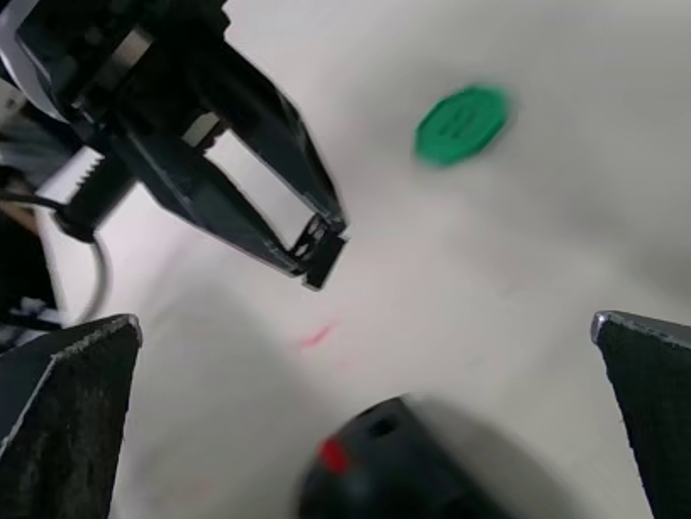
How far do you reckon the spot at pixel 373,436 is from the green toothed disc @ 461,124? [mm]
164
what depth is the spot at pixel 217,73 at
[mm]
179
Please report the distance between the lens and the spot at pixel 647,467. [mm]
90
